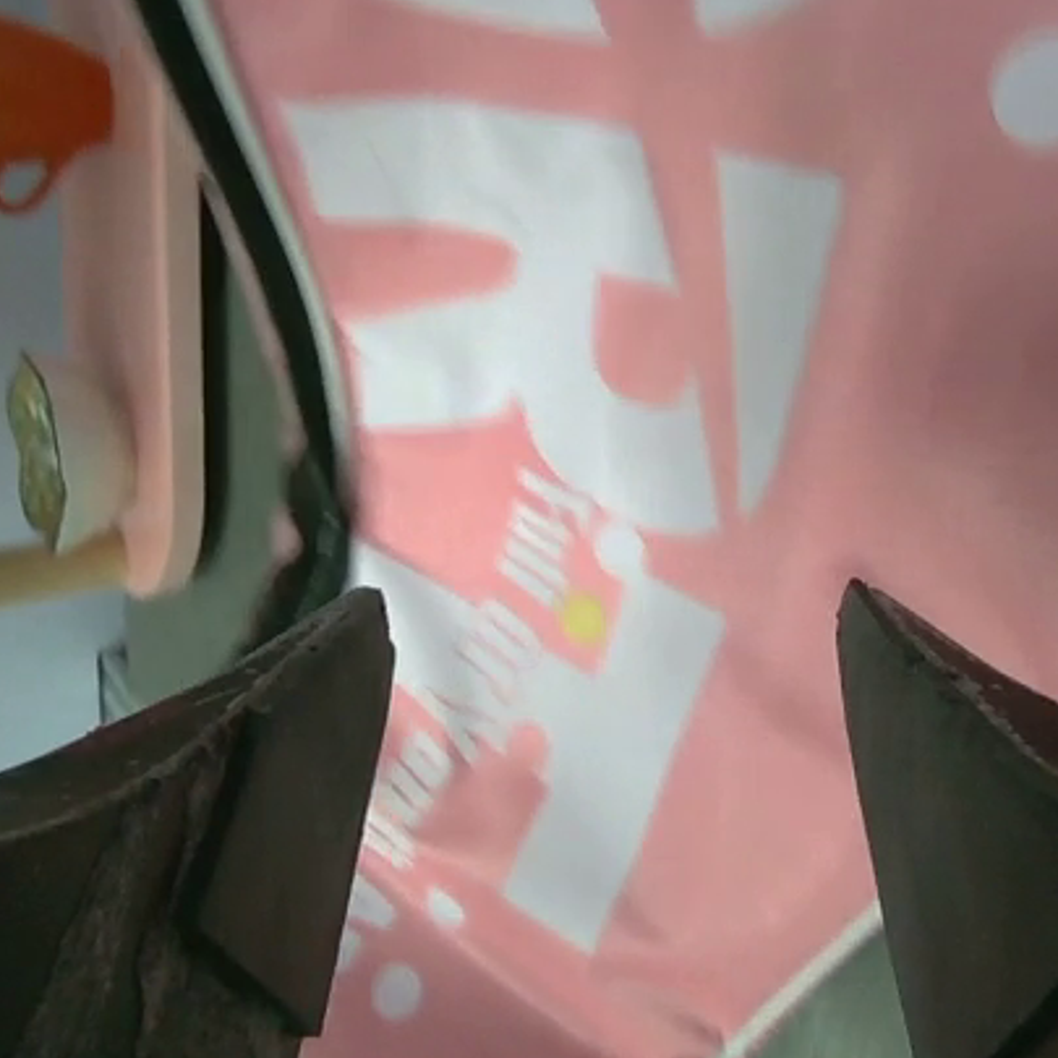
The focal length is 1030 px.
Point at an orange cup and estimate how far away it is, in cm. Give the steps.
Pixel: (30, 92)
Edge pixels: (32, 27), (32, 207)
Size in pixels = 207 − 27 = 180 px
Real size ≈ 7.9 cm
Distance from the camera = focal length × real size ÷ size in pixels = 1030 × 7.9 ÷ 180 = 45.2 cm
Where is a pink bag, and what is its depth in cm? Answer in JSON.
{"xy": [743, 184], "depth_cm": 19.9}
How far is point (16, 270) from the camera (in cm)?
61.0
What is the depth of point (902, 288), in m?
0.179
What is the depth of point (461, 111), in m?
0.240
